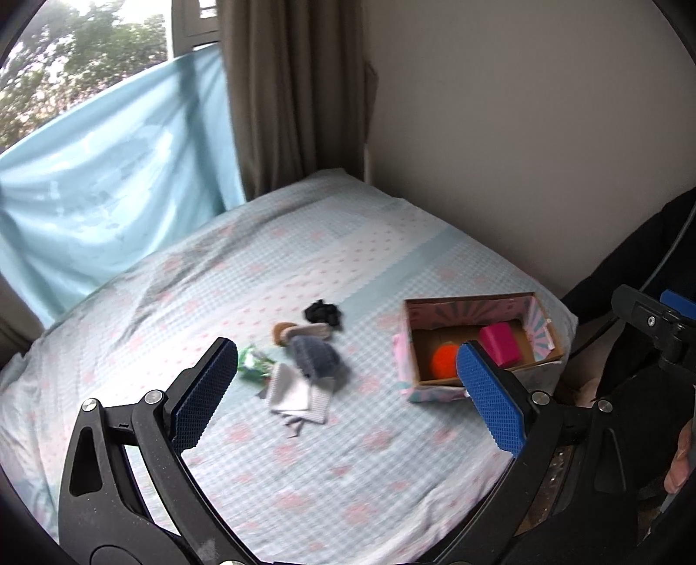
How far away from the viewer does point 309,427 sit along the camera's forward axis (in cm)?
42.8

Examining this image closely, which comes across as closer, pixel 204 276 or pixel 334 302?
pixel 334 302

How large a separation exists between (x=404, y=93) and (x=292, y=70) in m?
0.428

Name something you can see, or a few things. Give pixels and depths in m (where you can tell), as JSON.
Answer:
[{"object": "beige sock", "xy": [304, 332]}, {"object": "green packet", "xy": [255, 370], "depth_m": 0.473}, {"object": "brown curtain", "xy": [296, 95], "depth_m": 0.860}, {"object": "white cloth", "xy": [296, 393], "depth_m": 0.470}, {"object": "box", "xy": [540, 319], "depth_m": 0.471}, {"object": "black scrunchie", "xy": [323, 312], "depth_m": 0.584}]

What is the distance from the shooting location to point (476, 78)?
61.6 cm

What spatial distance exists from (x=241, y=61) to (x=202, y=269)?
68.0cm

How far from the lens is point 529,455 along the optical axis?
0.043m

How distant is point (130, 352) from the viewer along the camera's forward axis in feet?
1.642

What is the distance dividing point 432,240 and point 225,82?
3.055 feet

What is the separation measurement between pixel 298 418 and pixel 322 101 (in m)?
1.098

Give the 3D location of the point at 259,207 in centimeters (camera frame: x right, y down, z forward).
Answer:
(-29.3, -19.5, 83.8)

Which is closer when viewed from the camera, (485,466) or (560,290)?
(485,466)

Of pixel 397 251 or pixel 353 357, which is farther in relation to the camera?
pixel 397 251

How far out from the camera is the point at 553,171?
1.919 ft

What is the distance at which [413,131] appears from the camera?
2.999ft

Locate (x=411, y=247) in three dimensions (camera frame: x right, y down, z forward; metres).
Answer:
(0.182, -0.056, 0.767)

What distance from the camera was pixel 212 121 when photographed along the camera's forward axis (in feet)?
2.800

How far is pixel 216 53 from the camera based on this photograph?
68.8 cm
